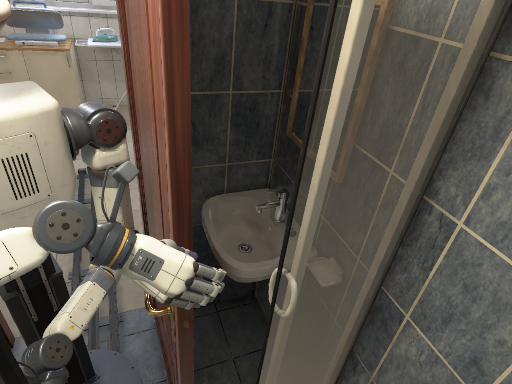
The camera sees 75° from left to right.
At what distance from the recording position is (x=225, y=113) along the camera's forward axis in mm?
1399

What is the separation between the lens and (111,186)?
820 millimetres

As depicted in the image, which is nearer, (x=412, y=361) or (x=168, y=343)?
(x=412, y=361)

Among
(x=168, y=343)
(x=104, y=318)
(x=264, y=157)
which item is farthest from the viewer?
(x=104, y=318)

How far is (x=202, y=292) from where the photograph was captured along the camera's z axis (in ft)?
1.66

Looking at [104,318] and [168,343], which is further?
[104,318]

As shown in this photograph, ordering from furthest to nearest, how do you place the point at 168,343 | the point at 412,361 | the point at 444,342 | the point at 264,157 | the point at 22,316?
the point at 264,157 → the point at 168,343 → the point at 22,316 → the point at 412,361 → the point at 444,342

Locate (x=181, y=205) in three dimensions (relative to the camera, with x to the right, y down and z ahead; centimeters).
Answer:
(-14.3, 2.6, 63.9)

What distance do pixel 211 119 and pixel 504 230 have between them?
1.07m

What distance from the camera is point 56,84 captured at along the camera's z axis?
3.77m

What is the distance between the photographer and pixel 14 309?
1.00 metres

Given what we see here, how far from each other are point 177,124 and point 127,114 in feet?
14.04

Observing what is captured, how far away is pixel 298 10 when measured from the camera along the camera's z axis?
49.34 inches

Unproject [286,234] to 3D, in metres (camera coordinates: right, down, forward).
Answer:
(0.061, 0.085, 0.663)

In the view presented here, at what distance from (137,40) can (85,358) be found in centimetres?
121.5

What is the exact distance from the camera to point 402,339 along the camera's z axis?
3.155ft

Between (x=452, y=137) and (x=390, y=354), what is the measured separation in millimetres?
681

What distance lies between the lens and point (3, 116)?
595mm

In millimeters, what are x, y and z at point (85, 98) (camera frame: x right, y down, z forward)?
(-2285, -1253, 4446)

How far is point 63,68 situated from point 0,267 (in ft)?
13.40

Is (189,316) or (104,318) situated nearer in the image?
(189,316)

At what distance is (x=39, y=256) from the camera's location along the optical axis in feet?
1.32

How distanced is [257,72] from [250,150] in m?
0.35
